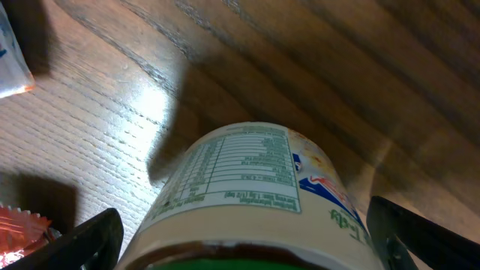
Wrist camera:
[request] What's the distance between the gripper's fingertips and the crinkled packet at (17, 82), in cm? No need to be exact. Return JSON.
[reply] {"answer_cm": 10}
